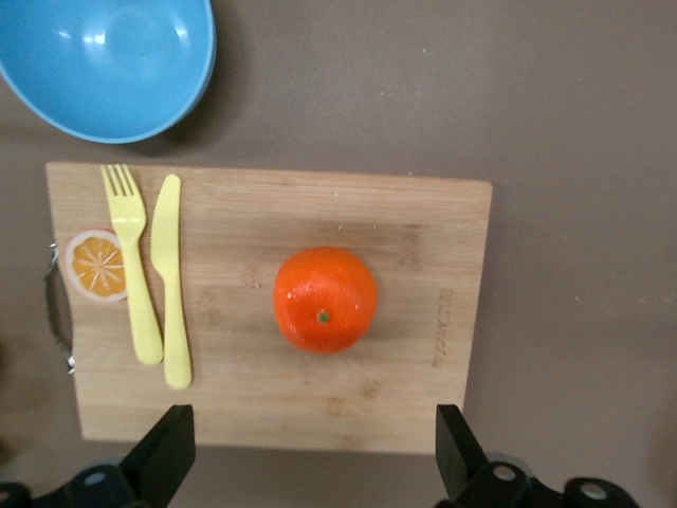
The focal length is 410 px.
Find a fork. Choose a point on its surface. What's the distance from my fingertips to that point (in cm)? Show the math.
Where the fingertips would meet: at (316, 413), depth ~ 16.4 cm
Fork: at (125, 201), depth ~ 30.1 cm
Ahead = object depth - fingertip depth = 30.1 - 16.4 = 13.7 cm
Right of the fingertips ~ -15.0 cm
Down from the fingertips ~ -10.4 cm
Total distance = sqrt(ahead**2 + right**2 + down**2) = sqrt(13.7**2 + (-15.0)**2 + (-10.4)**2) = 22.8 cm
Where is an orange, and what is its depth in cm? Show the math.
Location: (325, 295)
Edge pixels: (325, 247), (325, 352)
Size in pixels = 352 - 247 = 105 px
Physical size ~ 7.3 cm
Depth = focal length * physical size / size in pixels = 410 * 7.3 / 105 = 28.5 cm
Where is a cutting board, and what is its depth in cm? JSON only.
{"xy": [259, 392], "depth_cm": 34.6}
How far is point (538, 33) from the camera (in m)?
0.29
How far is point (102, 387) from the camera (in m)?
0.34
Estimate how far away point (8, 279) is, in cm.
33.5
